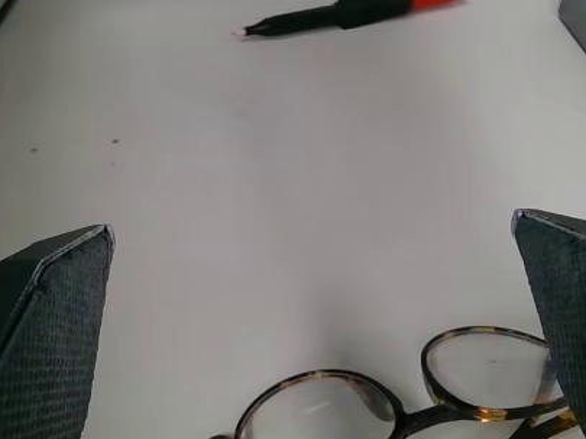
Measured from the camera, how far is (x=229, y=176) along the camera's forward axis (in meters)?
0.25

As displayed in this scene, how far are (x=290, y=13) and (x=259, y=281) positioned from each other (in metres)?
0.16

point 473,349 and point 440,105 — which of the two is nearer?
point 473,349

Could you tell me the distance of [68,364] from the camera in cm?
7.6

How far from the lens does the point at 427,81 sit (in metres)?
0.29

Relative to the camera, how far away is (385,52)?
307 millimetres

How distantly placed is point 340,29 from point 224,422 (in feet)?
0.72

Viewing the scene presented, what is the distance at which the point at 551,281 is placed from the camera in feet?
0.30

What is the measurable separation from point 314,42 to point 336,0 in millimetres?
28

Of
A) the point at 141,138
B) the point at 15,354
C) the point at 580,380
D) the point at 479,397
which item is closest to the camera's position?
the point at 15,354

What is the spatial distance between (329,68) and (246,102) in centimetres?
4.9

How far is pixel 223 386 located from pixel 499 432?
0.299 feet

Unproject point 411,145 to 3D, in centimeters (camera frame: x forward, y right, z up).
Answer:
(26.6, 5.4, 3.4)

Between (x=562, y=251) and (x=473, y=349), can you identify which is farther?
(x=473, y=349)

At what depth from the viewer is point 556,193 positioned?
257mm

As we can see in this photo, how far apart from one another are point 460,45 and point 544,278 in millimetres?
248

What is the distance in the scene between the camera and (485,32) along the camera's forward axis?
1.060 feet

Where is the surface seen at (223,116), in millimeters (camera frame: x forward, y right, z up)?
(272, -33, 49)

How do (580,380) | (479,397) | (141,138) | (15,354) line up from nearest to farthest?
(15,354)
(580,380)
(479,397)
(141,138)

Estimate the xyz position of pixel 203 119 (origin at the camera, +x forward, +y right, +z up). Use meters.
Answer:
(0.270, -0.043, 0.048)

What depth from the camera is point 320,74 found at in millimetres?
293

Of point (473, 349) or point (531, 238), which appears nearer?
point (531, 238)

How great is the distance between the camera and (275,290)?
21.7 centimetres
